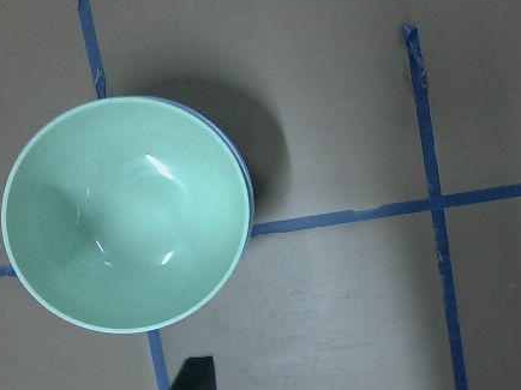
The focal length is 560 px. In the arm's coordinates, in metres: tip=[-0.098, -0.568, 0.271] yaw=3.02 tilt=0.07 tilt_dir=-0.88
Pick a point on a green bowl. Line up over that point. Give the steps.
Green bowl: at (127, 201)
Going straight down, the gripper lands at: (373, 216)
Error right in the image ~ -0.186 m
Error up in the image ~ 0.017 m
Image right, in the arm's axes = (cos(yaw), sin(yaw)) = (cos(3.02), sin(3.02)) = (-0.993, 0.121)
Image up, in the arm's axes = (-sin(yaw), cos(yaw)) = (-0.121, -0.993)
Move = error right * image right + error up * image up = -0.186 * (-0.993, 0.121) + 0.017 * (-0.121, -0.993) = (0.183, -0.039) m
Target = tip + move = (-0.098, -0.568) + (0.183, -0.039) = (0.085, -0.607) m
Length of the move = sqrt(0.183**2 + (-0.039)**2) = 0.187 m
Lined up before the move (within 0.02 m)? 0.187 >= 0.02, so no
